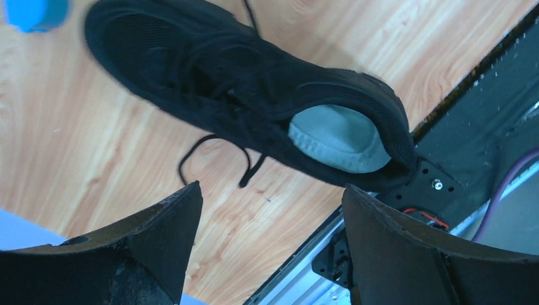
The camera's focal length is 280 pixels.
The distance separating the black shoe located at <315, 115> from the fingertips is 10.5 centimeters.
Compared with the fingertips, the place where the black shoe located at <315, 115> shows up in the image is higher.
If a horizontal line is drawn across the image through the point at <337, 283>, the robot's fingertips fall above it.
